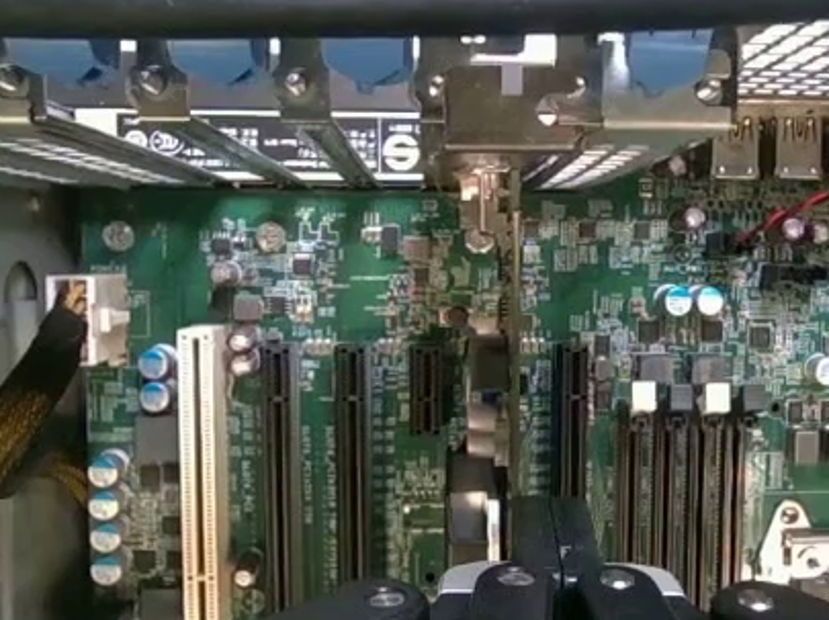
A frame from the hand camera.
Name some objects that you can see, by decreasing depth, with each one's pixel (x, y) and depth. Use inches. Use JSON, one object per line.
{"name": "black memory slot", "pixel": [627, 432], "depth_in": 9.1}
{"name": "black memory slot", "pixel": [666, 430], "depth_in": 9.0}
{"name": "black memory slot", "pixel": [570, 383], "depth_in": 8.9}
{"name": "black memory slot", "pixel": [428, 377], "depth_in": 8.8}
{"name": "black memory slot", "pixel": [283, 520], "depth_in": 8.8}
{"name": "black memory slot", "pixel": [353, 451], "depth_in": 8.7}
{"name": "blue silver capacitor", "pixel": [109, 569], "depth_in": 8.6}
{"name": "blue silver capacitor", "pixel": [156, 397], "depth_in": 8.6}
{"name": "blue silver capacitor", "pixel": [158, 363], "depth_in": 8.6}
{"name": "blue silver capacitor", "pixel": [101, 506], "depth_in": 8.6}
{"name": "blue silver capacitor", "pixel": [107, 537], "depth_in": 8.6}
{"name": "blue silver capacitor", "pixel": [107, 467], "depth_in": 8.5}

